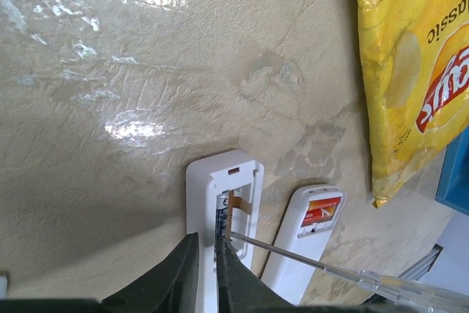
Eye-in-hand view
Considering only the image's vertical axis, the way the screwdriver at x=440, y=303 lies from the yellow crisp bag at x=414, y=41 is down.
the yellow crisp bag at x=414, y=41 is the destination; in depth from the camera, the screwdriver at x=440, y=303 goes farther
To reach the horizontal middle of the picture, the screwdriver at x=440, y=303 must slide left.
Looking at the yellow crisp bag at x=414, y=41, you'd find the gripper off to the left in this shot.
